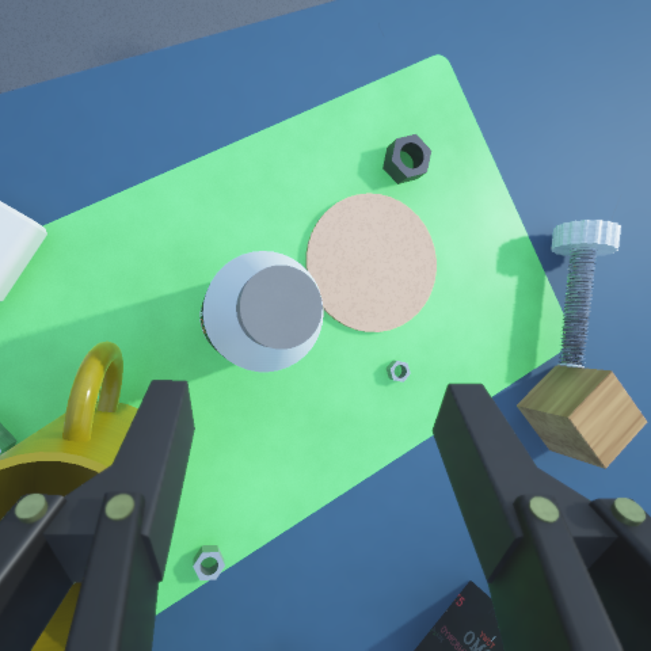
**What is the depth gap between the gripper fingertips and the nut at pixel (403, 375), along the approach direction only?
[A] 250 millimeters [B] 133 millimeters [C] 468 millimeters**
B

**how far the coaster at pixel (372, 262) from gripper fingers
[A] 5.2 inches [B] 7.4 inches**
B

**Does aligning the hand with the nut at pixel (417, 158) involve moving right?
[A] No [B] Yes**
B

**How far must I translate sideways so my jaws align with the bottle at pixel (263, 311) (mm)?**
15 millimeters left.

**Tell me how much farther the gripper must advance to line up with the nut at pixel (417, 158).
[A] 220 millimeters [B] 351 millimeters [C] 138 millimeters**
A

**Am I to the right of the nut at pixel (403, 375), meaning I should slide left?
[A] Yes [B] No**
B

